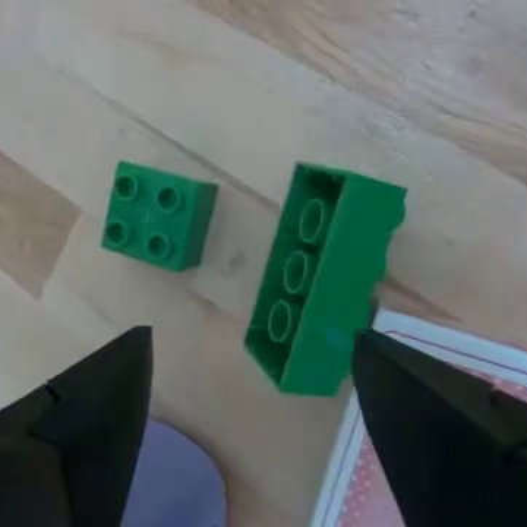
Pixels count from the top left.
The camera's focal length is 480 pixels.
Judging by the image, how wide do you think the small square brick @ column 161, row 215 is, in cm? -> 4 cm.
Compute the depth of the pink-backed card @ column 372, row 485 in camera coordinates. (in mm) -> 148 mm.
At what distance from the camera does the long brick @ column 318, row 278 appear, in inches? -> 5 in.
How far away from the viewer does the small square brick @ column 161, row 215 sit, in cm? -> 16 cm.
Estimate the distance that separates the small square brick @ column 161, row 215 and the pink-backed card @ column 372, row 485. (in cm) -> 11 cm.
